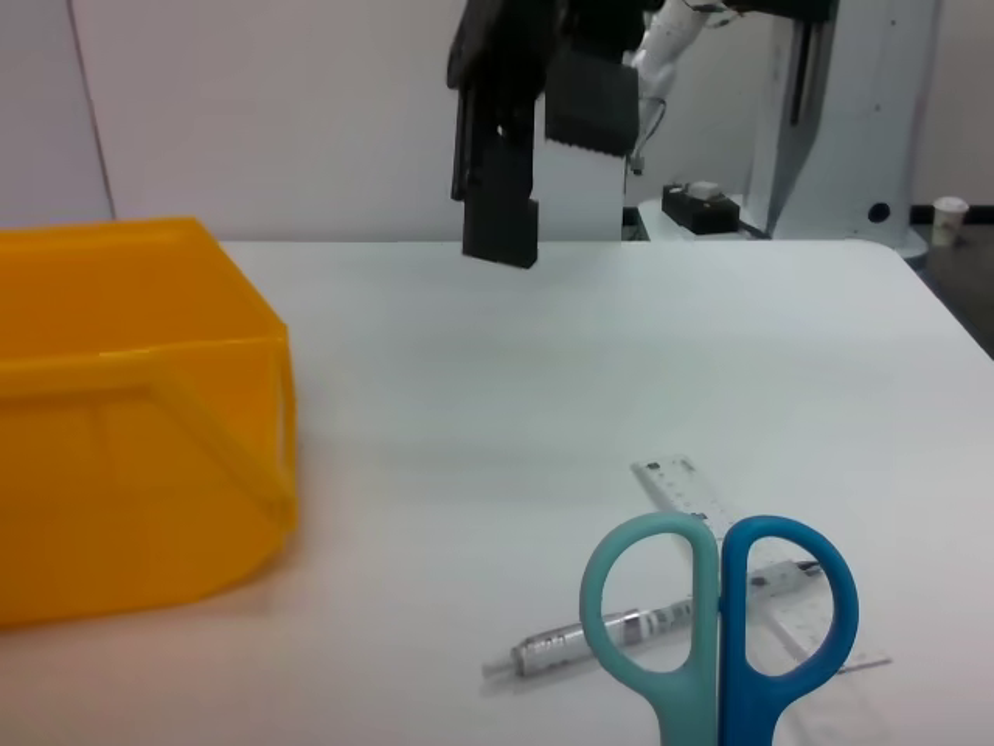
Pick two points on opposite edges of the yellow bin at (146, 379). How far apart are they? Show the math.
Actual size ~ 17.0 cm
Edge pixels: (147, 223), (147, 606)
Size in pixels = 606 - 223 = 383 px
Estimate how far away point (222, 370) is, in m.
0.458
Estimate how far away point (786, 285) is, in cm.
65.7
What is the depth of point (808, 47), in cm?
187.7
